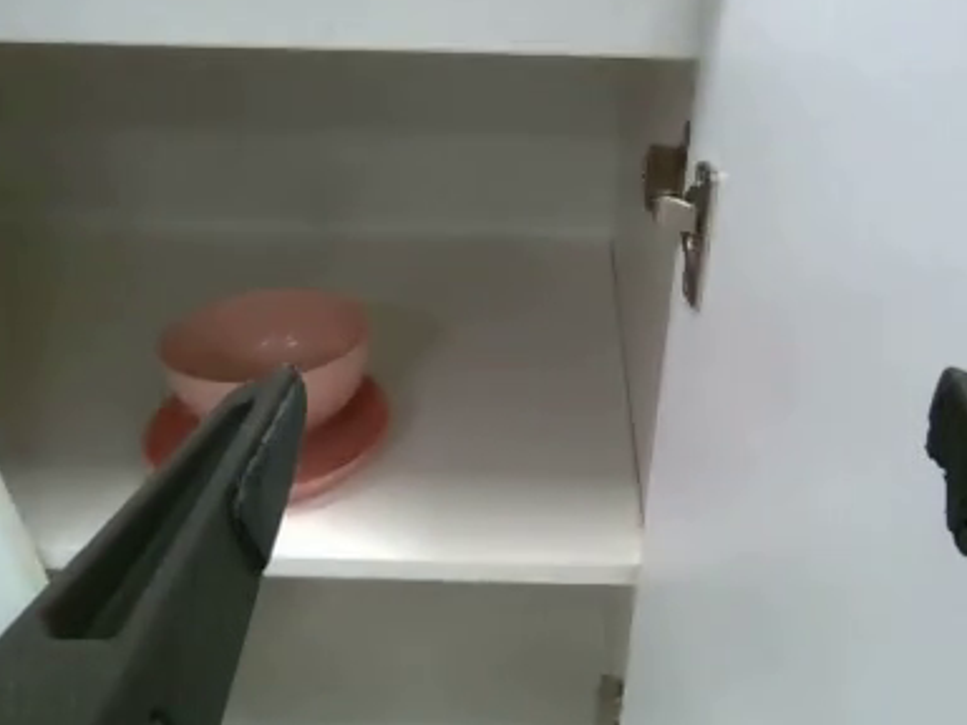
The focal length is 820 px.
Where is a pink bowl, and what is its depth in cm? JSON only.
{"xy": [270, 328], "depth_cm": 61.3}
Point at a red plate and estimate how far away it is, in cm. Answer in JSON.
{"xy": [343, 441], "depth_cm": 54.7}
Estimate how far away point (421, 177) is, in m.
0.82
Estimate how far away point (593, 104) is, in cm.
77.4
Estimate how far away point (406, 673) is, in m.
0.74
